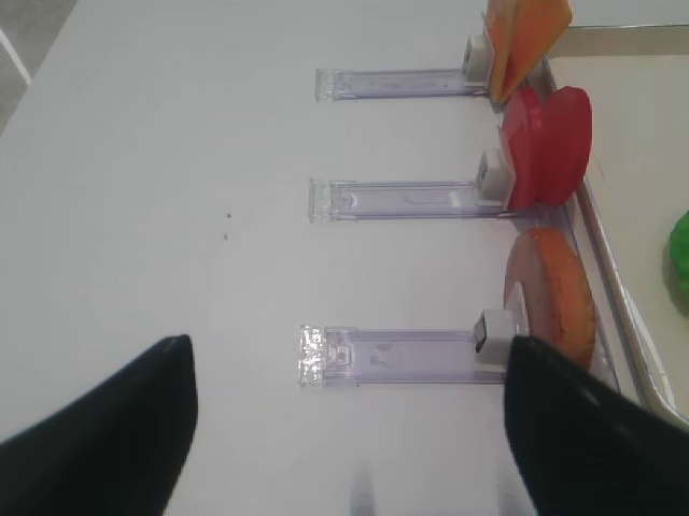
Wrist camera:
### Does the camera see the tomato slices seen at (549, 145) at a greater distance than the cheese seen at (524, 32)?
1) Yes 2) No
2

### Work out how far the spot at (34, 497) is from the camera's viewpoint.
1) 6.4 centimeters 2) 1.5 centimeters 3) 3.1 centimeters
1

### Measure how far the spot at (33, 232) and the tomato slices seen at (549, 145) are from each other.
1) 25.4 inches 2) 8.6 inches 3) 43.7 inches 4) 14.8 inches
4

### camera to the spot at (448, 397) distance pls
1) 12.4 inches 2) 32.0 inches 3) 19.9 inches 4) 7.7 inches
1

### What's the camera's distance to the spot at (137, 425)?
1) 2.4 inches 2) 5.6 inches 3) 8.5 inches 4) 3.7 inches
4

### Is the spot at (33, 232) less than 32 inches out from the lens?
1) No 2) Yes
2

